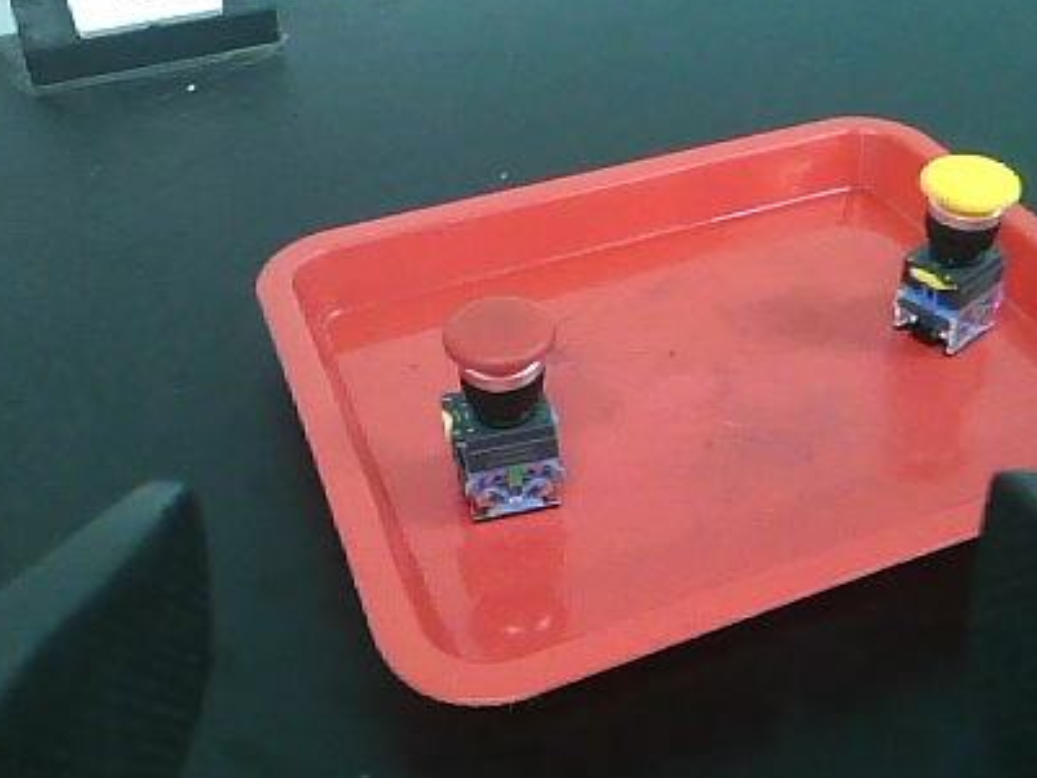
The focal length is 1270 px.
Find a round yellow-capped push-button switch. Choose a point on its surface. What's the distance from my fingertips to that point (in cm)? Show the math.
Where the fingertips would meet: at (608, 563), depth ≈ 12.0 cm
Round yellow-capped push-button switch: at (971, 184), depth ≈ 50.7 cm
Forward = object depth − fingertip depth = 50.7 − 12.0 = 38.7 cm
Right of the fingertips ≈ 14.4 cm
Down from the fingertips ≈ -5.4 cm
Total distance = √(forward² + right² + down²) = √(38.7² + 14.4² + (-5.4)²) = 41.6 cm
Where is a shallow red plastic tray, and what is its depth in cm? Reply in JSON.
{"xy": [769, 448], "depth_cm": 49.0}
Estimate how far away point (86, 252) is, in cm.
61.4
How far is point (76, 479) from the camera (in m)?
0.482
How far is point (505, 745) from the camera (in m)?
0.385
